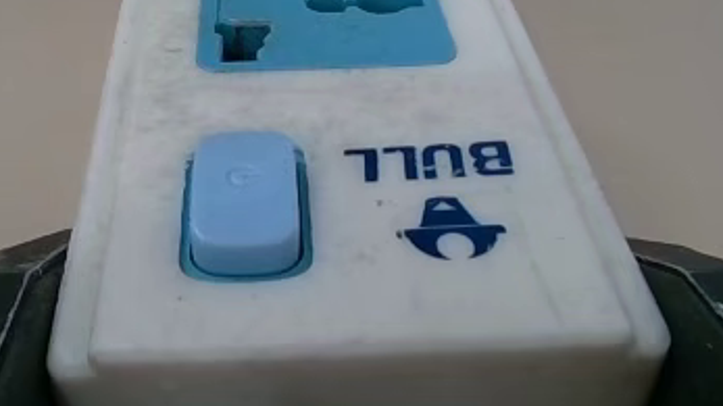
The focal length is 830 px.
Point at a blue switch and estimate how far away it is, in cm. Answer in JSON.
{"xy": [240, 203], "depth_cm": 7.7}
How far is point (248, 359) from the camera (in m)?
0.069
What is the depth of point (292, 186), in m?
0.078
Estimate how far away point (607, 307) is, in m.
0.071
